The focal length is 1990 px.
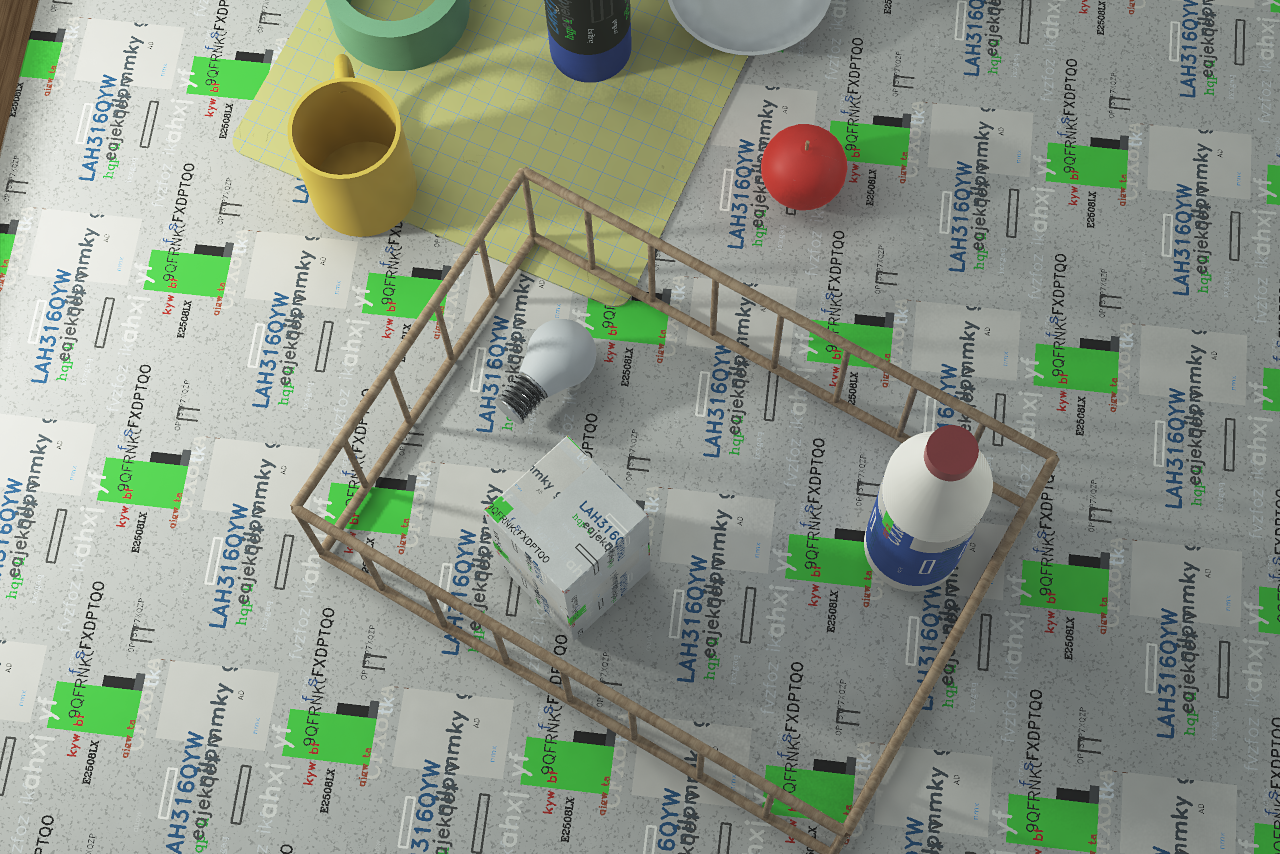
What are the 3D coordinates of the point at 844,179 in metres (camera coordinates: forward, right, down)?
(1.385, 0.142, -0.172)

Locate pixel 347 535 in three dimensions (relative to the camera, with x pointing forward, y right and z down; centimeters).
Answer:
(122.2, -18.0, 6.7)

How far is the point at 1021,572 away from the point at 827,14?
44.0 centimetres

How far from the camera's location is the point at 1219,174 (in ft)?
4.651

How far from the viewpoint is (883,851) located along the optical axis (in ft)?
4.150

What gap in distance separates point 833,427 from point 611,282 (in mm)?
185

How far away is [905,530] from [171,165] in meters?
0.602

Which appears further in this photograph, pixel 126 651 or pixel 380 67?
pixel 380 67

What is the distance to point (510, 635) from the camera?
3.935 ft

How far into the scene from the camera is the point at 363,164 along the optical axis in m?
1.423

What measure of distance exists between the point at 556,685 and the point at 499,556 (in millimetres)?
92

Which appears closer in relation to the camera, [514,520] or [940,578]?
[514,520]

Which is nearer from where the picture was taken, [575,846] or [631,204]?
[575,846]

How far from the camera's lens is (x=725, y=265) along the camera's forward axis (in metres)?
1.400

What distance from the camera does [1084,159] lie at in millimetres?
1423

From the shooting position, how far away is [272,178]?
142.7 cm

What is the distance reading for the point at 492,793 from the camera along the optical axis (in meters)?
1.280

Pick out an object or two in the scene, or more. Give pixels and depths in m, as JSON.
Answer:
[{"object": "bulb", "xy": [548, 367], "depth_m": 1.331}, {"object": "mug", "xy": [350, 143], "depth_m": 1.428}]
